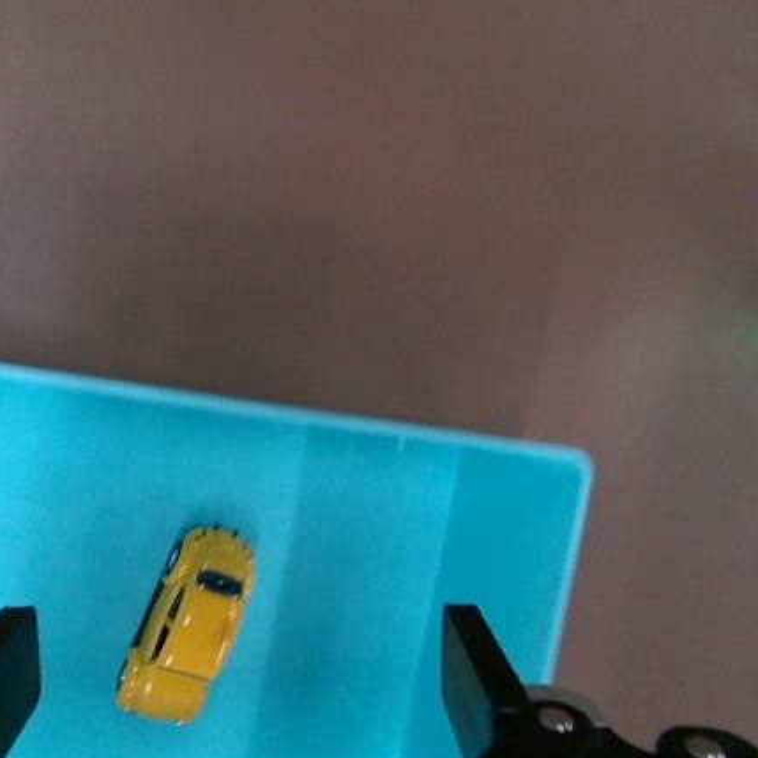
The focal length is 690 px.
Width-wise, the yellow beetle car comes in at 4.9 cm.
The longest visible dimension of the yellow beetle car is 9.8 cm.
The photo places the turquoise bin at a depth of 34.2 cm.
